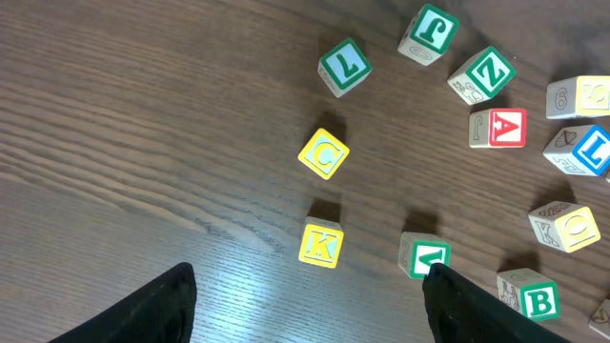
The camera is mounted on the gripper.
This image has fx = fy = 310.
Explaining to a person looking back at the camera: is the block at pixel (433, 27) on their left or right relative to the yellow cube at pixel (322, 155)?

Left

Sweeping across the image from its right edge, which of the block at pixel (433, 27) or the yellow cube at pixel (322, 155) would the gripper draw level with first?

The block

